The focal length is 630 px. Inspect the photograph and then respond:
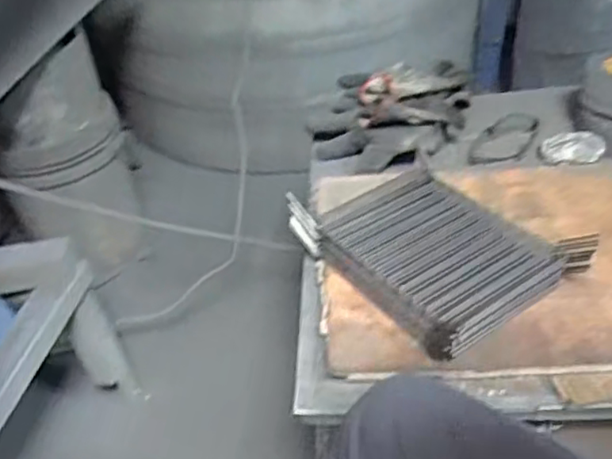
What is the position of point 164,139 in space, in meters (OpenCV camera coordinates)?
(-0.402, -0.255, 1.834)

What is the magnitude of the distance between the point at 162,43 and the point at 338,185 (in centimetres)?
90.5

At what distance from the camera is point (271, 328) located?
4.466 ft

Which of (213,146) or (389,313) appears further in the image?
(213,146)

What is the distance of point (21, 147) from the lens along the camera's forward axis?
4.345 feet

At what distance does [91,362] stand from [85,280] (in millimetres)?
211

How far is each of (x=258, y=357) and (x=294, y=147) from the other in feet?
2.220

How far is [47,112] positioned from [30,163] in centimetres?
11.2

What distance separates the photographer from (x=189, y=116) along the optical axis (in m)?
1.764

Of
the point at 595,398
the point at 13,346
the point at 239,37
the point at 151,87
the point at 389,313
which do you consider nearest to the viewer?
the point at 595,398

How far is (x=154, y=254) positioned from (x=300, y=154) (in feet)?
1.694

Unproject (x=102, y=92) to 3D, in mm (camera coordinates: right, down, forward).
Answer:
(-440, -295, 1407)

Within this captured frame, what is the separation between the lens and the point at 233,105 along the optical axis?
1677 millimetres

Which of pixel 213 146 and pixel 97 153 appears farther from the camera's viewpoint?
pixel 213 146

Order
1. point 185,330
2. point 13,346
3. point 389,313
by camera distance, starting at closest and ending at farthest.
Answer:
point 389,313 → point 13,346 → point 185,330

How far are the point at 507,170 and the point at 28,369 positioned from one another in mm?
798

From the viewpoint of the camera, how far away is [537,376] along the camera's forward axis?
0.656 metres

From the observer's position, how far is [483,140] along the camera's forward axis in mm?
993

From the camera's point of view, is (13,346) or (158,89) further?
(158,89)

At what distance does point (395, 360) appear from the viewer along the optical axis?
0.680 m

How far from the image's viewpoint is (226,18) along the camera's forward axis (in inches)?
57.93

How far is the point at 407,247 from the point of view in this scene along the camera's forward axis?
73.6 cm

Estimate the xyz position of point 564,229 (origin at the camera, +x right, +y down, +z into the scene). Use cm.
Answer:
(34.5, 0.0, 83.4)
